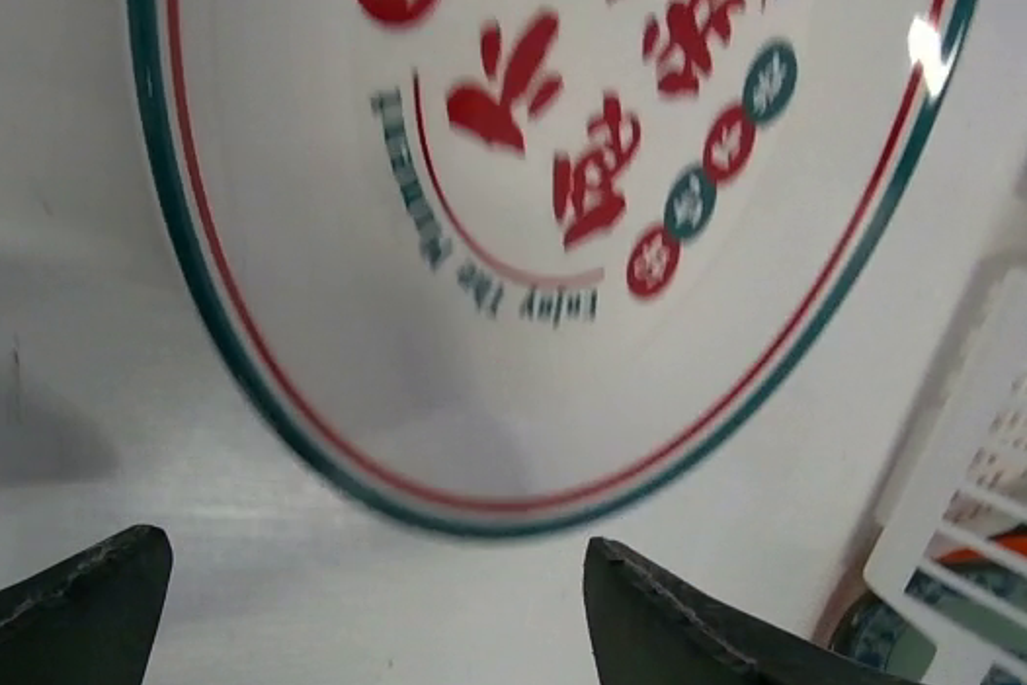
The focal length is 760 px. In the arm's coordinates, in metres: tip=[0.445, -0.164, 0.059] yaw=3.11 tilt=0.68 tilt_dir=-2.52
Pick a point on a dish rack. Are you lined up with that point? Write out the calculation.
Dish rack: pixel (955, 494)
Where the gripper would land if lowered straight down: (297, 466)
Error right in the image ≈ 0.298 m
Error up in the image ≈ -0.087 m
Image right, in the arm's axes = (cos(yaw), sin(yaw)) = (cos(3.11), sin(3.11)) = (-1.000, 0.032)
Image up, in the arm's axes = (-sin(yaw), cos(yaw)) = (-0.032, -1.000)
Move = error right × image right + error up × image up = 0.298 × (-1.000, 0.032) + (-0.087) × (-0.032, -1.000) = (-0.295, 0.097) m
Target = tip + move = (0.445, -0.164) + (-0.295, 0.097) = (0.150, -0.067) m
Length of the move = √((-0.295)² + 0.097²) = 0.311 m
Lined up (within 0.02 m)? 0.311 ≥ 0.02, so no
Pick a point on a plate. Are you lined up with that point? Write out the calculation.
Plate: pixel (512, 242)
Where the gripper would land if lowered straight down: (297, 466)
Error right in the image ≈ 0.058 m
Error up in the image ≈ 0.045 m
Image right, in the arm's axes = (cos(yaw), sin(yaw)) = (cos(3.11), sin(3.11)) = (-1.000, 0.032)
Image up, in the arm's axes = (-sin(yaw), cos(yaw)) = (-0.032, -1.000)
Move = error right × image right + error up × image up = 0.058 × (-1.000, 0.032) + 0.045 × (-0.032, -1.000) = (-0.059, -0.043) m
Target = tip + move = (0.445, -0.164) + (-0.059, -0.043) = (0.386, -0.207) m
Length of the move = √((-0.059)² + (-0.043)²) = 0.073 m
Lined up (within 0.02 m)? 0.073 ≥ 0.02, so no
